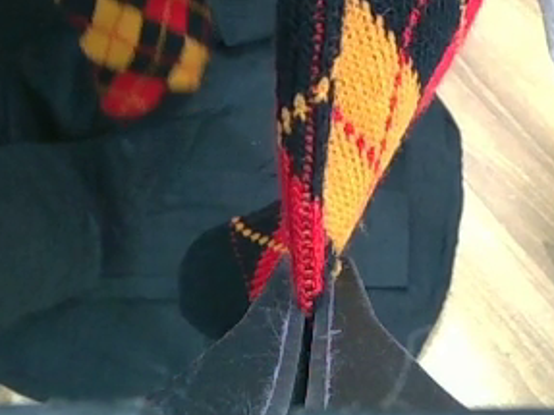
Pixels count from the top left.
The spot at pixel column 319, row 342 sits 100 mm from the camera.
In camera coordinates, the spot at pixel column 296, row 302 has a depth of 117 mm.
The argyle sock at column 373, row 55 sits 100 mm from the camera.
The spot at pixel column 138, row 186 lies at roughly 468 mm from the camera.
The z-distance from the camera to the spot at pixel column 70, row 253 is 379 mm.
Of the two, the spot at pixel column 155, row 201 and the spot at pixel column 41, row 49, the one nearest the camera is the spot at pixel column 41, row 49.
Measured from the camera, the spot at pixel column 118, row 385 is 460 mm away.
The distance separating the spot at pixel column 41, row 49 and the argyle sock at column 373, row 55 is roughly 338 mm.
